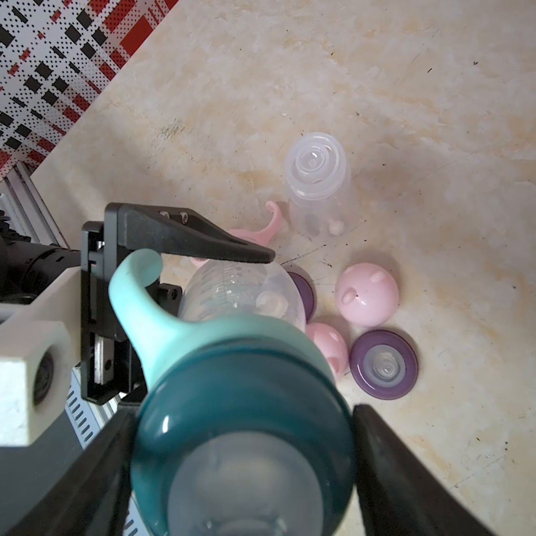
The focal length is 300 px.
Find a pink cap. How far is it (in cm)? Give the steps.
Position in the image: (366, 289)
Endpoints: (335, 295), (398, 295)
Apparent size = 398 - 335 = 63 px
Actual size ≈ 6.3 cm
Distance = focal length · actual size / apparent size = 300 · 6.3 / 63 = 30.0 cm
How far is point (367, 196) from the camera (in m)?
0.376
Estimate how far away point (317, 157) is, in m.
0.258
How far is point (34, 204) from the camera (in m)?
0.568
